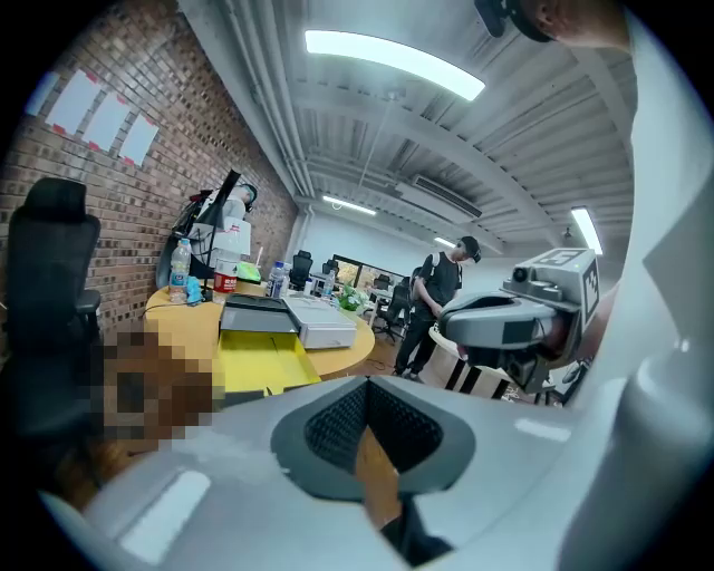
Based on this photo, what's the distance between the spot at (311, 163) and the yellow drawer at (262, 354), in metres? 2.93
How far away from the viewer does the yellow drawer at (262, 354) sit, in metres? 0.36
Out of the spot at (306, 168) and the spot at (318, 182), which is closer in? spot at (306, 168)
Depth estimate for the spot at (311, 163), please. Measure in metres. 2.28
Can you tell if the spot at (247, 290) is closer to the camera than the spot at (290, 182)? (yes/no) Yes.
